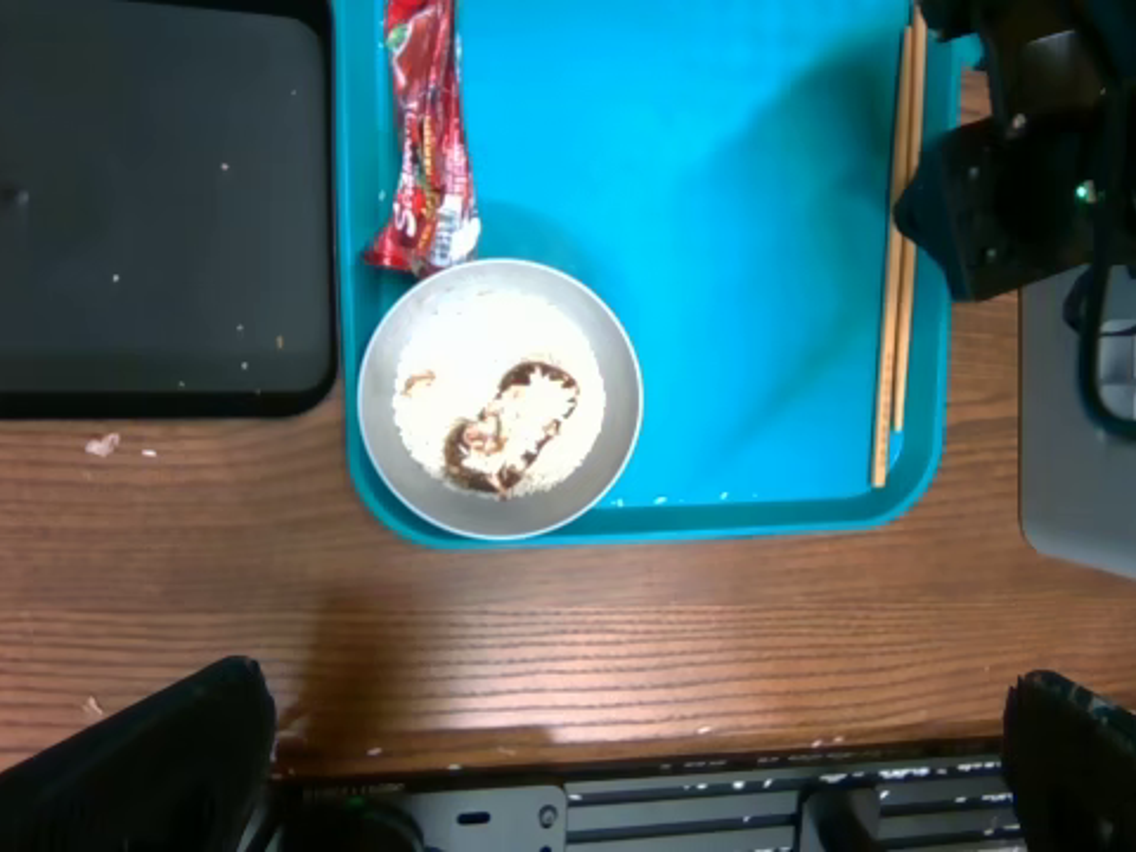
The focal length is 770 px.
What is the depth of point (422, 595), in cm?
37.3
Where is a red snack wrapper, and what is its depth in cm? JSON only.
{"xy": [427, 240], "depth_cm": 33.6}
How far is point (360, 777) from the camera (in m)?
0.37
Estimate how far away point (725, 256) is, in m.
0.39
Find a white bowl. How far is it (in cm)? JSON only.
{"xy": [457, 510], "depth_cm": 34.9}
